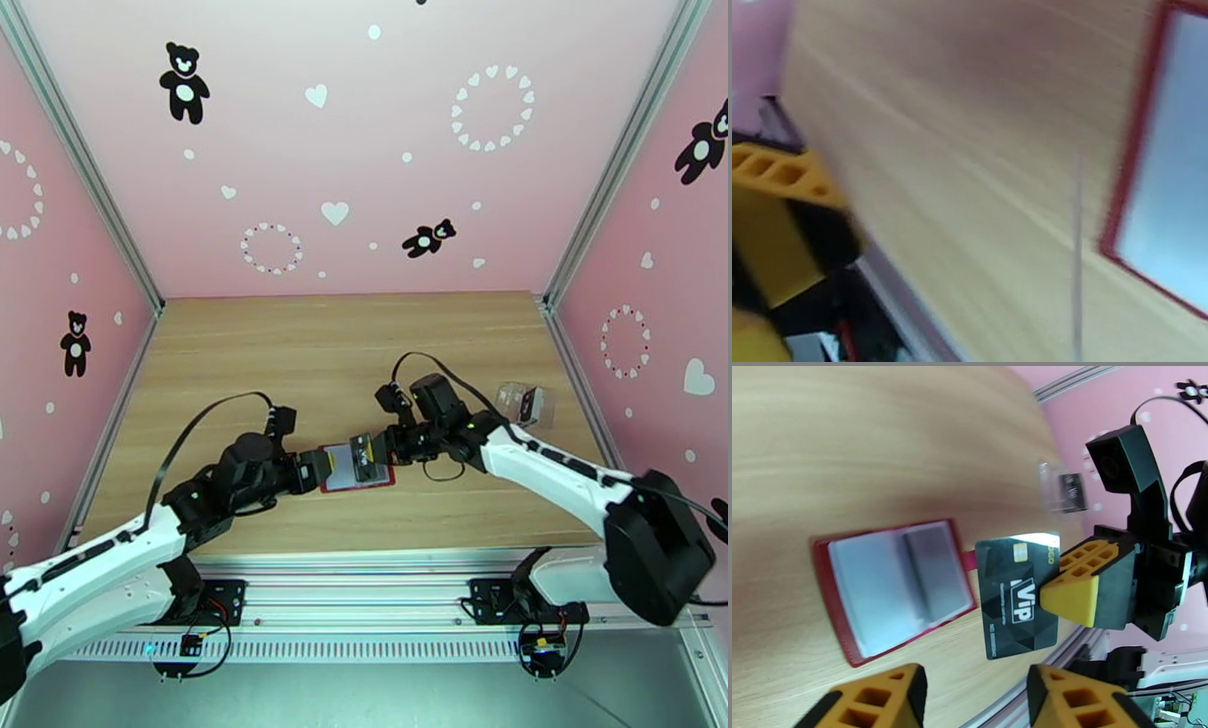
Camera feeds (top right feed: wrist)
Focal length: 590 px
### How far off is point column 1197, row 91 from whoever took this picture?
0.19 m

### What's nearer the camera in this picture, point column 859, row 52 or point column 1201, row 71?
point column 1201, row 71

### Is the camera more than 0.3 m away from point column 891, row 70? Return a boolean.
true

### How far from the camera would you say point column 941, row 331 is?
0.35 m

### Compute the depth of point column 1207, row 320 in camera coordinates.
0.19 m

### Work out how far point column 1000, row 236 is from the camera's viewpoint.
0.30 m

